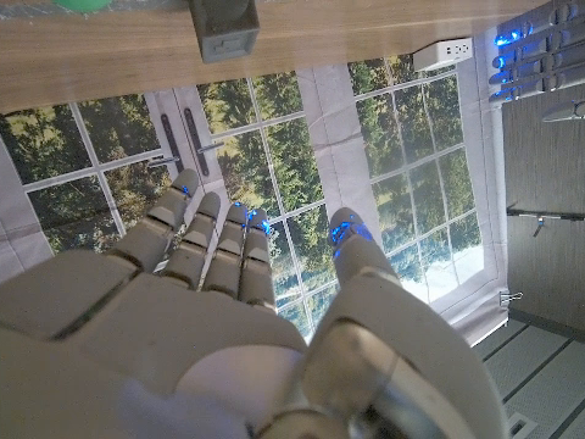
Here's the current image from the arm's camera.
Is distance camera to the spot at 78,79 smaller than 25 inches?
Yes.
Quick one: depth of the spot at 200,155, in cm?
53.5 centimetres.
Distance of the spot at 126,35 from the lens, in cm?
28.9 centimetres.
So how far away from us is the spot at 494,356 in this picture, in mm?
1764 millimetres.
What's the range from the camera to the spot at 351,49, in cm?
59.1 centimetres.
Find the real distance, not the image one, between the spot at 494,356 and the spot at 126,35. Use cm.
222.8 centimetres.
